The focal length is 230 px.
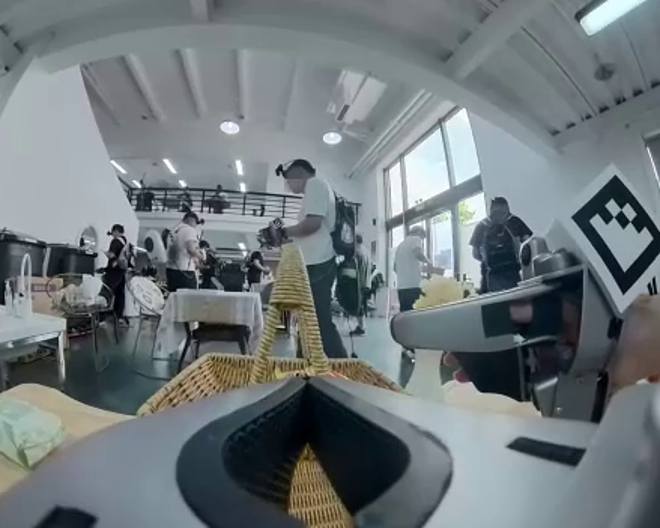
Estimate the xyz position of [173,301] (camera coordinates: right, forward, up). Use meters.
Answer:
(-1.043, 1.293, -0.252)

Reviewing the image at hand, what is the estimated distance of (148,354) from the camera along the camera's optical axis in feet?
5.440

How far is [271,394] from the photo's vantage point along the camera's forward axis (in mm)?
81

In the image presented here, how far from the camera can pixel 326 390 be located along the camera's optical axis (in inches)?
3.51

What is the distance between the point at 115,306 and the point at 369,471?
408.0 cm

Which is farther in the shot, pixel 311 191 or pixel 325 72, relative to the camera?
pixel 325 72

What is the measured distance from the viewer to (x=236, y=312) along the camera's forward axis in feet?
4.710

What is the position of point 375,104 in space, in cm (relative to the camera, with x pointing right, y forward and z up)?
(113.9, 475.6, 375.8)

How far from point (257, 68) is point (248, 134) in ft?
6.435

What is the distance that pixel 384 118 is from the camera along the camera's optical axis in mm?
5132

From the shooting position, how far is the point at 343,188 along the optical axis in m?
6.810

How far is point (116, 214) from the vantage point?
111.11 inches

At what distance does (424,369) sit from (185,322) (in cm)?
158.1

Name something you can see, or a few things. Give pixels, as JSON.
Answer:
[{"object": "basket", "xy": [247, 376]}]

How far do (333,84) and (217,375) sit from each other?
606.4 cm

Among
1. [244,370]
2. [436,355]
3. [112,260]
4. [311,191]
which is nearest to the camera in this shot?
[244,370]

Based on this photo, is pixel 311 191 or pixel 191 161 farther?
pixel 191 161

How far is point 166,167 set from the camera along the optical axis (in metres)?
5.225
